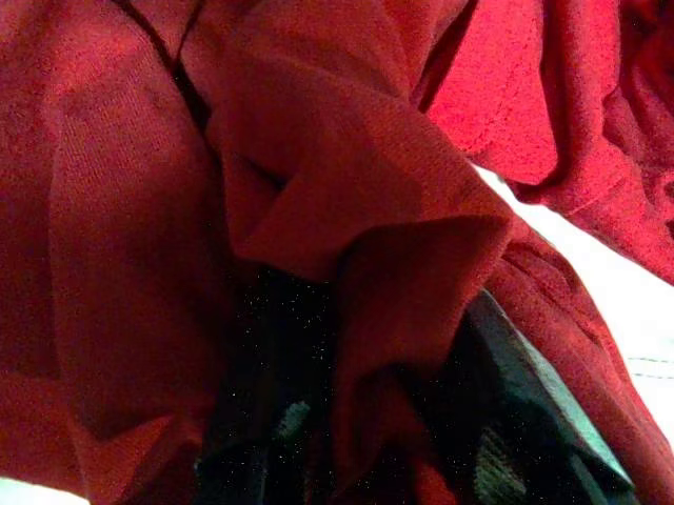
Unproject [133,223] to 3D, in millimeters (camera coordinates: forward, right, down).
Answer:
(75, -36, -4)

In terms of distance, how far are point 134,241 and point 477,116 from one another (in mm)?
77

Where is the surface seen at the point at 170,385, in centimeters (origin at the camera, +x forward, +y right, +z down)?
(7.6, -3.0, 2.5)

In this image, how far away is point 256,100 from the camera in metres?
0.07

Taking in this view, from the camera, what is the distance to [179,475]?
0.213ft

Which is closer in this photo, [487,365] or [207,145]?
[487,365]

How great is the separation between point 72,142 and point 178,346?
1.62 inches

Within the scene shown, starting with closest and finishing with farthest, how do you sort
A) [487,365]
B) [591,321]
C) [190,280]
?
[487,365], [190,280], [591,321]

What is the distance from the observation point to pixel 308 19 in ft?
0.23

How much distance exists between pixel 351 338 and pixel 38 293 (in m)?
0.06

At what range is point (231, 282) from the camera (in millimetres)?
79

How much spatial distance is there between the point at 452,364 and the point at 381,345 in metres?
0.01

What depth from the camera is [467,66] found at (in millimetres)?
91

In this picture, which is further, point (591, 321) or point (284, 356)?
point (591, 321)

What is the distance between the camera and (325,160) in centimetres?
6.0

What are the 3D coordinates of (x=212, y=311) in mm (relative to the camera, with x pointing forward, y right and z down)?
(78, -23, 12)

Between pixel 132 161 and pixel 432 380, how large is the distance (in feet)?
0.20

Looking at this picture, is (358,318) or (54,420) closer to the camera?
(358,318)

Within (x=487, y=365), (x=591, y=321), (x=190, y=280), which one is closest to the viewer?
(x=487, y=365)

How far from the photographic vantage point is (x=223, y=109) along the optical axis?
7.4 cm

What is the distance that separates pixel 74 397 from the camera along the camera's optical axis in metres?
0.08

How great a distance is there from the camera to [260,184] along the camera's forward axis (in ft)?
0.23

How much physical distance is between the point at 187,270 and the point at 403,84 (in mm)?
51
